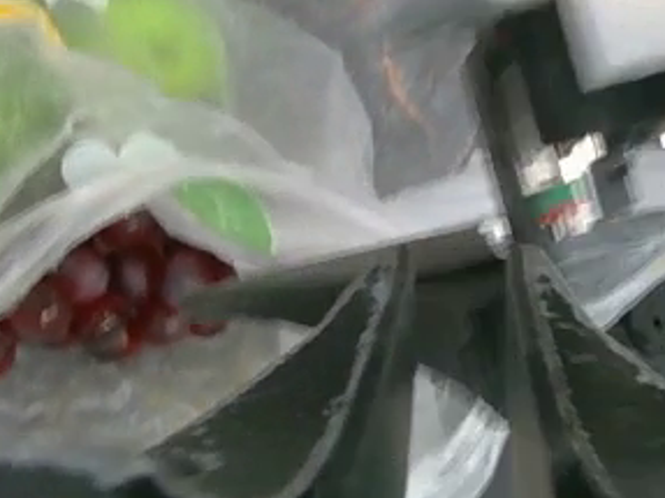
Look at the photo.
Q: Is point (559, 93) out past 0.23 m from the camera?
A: no
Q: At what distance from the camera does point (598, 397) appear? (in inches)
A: ~4 in
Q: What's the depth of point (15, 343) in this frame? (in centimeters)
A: ~37 cm
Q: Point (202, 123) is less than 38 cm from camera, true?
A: yes
